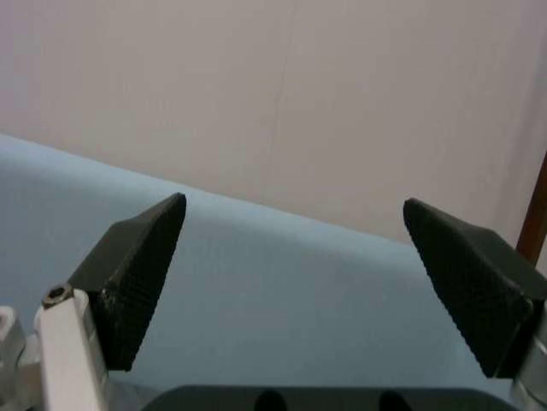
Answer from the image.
- What's the camera depth reading for the spot at 324,376?
- 28.3in
- Is the spot at 43,266 nearer than 10in to the camera or not?
- no
- Estimate the camera's range to the spot at 226,304.
- 26.9in
- What's the z-distance of the spot at 35,294 from the camera?
- 25.8in
- The spot at 240,108: less than 22in from camera?
- no
- Would you say the spot at 335,282 sits under 40in away from the camera?
- yes
- What's the z-distance of the spot at 277,170 from the camera?
- 30.8in
- Can you measure the spot at 35,294 to the spot at 277,170?
- 25.1in
